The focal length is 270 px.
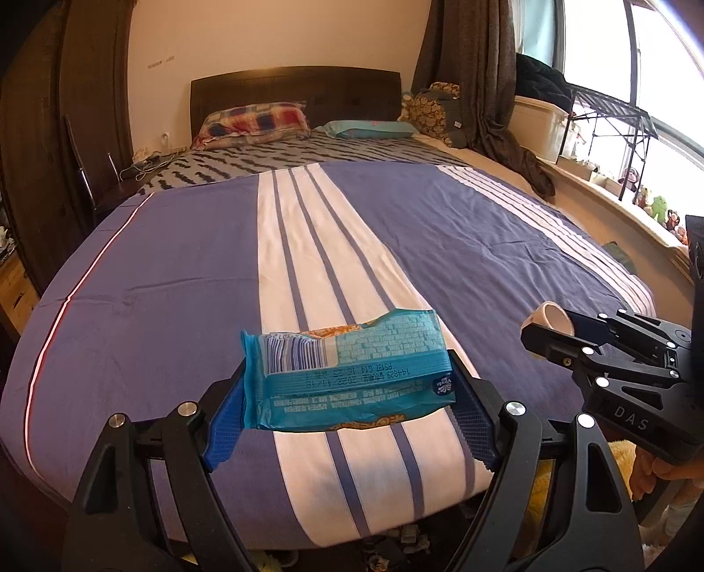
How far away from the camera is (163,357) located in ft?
0.79

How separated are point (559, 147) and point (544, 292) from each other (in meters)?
1.22

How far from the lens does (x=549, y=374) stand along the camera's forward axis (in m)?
0.24

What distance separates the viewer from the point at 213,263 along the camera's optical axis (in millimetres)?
384

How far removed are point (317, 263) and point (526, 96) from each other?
149.6 centimetres

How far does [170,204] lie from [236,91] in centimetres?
128.7

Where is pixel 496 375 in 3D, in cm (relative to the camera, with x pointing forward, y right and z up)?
(23.8, 14.6, -9.4)

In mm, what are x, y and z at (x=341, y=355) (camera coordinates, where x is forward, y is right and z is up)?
(94, -4, -26)

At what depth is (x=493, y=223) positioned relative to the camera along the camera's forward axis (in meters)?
0.56

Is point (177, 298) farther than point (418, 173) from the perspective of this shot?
No

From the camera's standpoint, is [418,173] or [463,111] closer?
[418,173]

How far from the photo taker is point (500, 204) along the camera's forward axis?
2.218 ft

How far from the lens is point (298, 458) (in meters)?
0.18

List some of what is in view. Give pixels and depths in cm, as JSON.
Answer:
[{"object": "crinkled blue plastic wrapper", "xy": [348, 374], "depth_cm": 9.1}]

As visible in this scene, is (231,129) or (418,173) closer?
(418,173)

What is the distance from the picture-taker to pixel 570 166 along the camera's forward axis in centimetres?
91.6

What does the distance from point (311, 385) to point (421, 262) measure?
13.26 inches

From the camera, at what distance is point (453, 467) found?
7.11 inches
